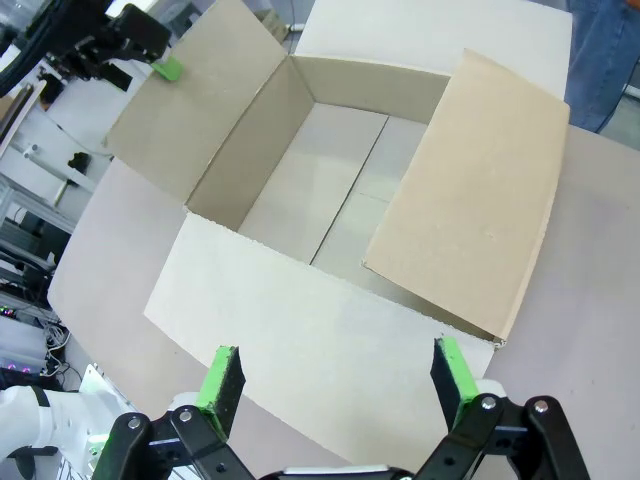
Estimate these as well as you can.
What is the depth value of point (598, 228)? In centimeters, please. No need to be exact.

~29 centimeters

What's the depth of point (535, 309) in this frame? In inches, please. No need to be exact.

~12 inches

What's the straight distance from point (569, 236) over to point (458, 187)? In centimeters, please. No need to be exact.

~16 centimeters

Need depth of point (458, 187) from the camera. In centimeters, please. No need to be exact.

~25 centimeters

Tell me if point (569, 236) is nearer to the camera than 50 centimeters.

Yes

